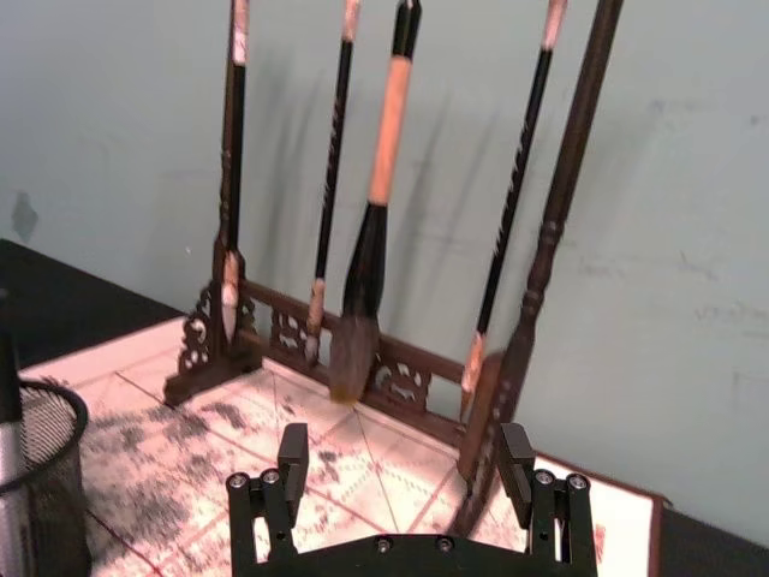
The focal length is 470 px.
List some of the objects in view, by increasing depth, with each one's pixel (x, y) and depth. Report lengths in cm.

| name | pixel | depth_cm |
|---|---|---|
| black mesh pen holder | [49, 488] | 20.0 |
| calligraphy brush | [488, 303] | 27.5 |
| calligraphy brush | [356, 335] | 30.4 |
| white calligraphy practice mat | [155, 474] | 31.6 |
| calligraphy brush | [232, 129] | 33.8 |

